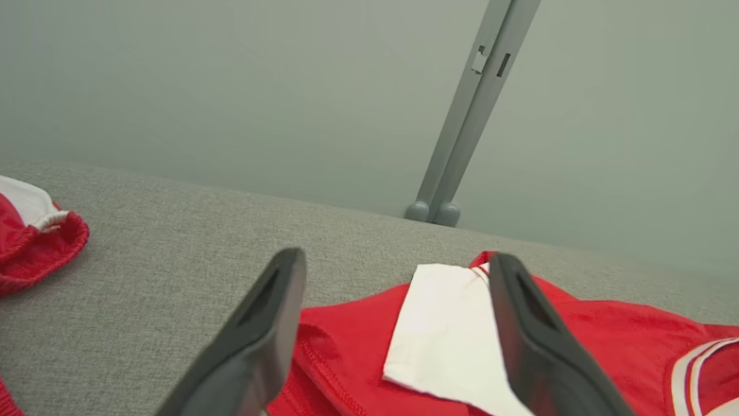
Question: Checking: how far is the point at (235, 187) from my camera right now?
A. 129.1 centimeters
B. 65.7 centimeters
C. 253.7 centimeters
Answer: B.

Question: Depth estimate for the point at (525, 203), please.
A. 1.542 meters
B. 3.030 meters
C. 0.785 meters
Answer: C.

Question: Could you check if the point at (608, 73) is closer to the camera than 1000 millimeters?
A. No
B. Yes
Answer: B.

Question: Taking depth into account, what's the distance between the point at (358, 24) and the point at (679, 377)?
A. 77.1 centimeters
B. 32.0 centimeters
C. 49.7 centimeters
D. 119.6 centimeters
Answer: C.

